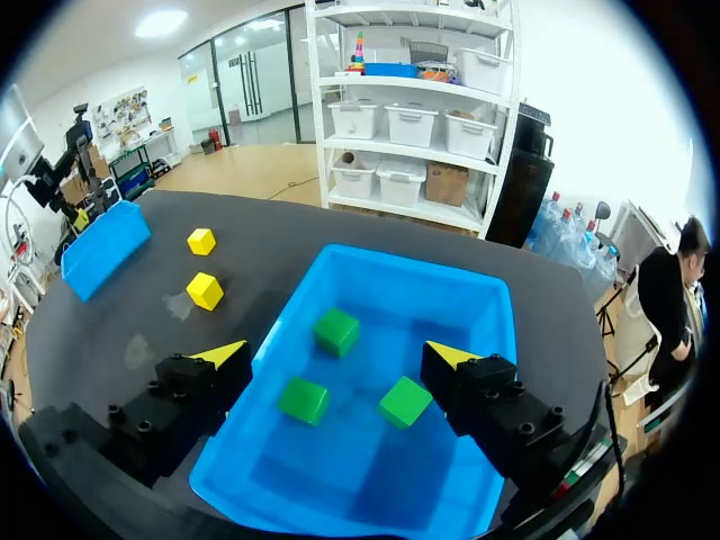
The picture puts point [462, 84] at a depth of thirty-four inches.
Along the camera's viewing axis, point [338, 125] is forty-nine inches out.
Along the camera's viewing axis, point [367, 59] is forty-one inches out.
